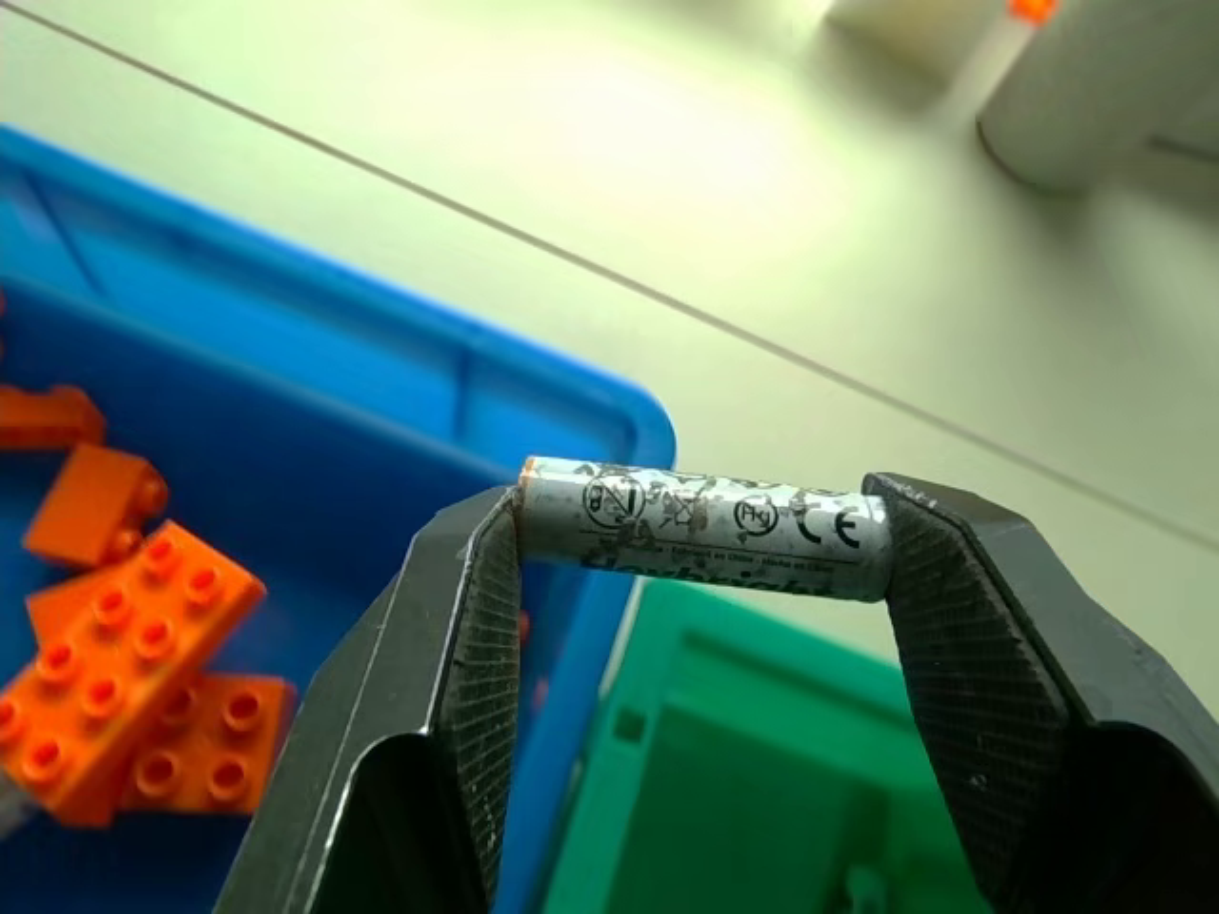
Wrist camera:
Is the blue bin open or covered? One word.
Open
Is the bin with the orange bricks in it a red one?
No, the bin with the orange bricks is blue.
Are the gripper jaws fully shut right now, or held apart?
They're held apart, closed onto the ends of a battery between them.
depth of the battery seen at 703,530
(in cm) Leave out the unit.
9.5
